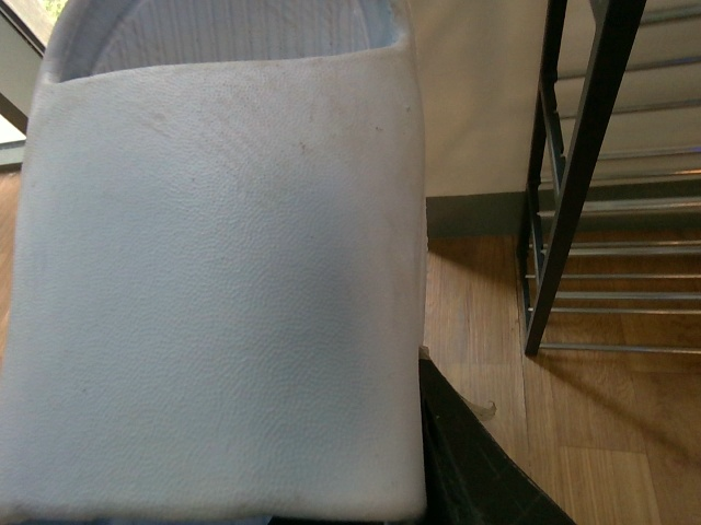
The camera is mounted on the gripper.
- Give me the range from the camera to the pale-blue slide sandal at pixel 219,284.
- about 6.3 centimetres
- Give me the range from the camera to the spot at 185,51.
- about 8.8 centimetres
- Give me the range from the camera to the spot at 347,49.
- about 8.5 centimetres
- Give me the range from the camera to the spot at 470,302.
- about 68.0 centimetres
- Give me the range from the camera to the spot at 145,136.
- about 6.8 centimetres
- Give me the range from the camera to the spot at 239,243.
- about 6.4 centimetres
